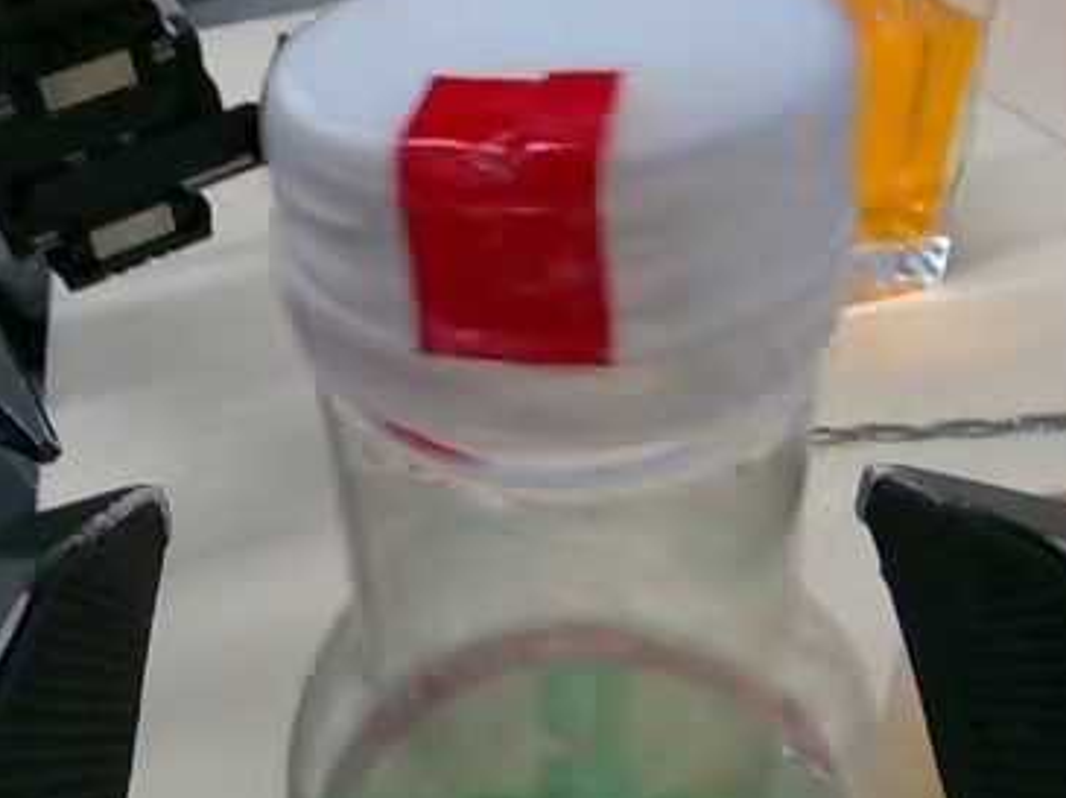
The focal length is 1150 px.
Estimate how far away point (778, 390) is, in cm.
7.0
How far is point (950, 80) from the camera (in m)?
0.330
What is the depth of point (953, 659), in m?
0.089
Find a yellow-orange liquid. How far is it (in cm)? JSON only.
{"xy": [918, 39], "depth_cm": 32.2}
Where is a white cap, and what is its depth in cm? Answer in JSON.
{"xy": [684, 191], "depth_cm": 5.9}
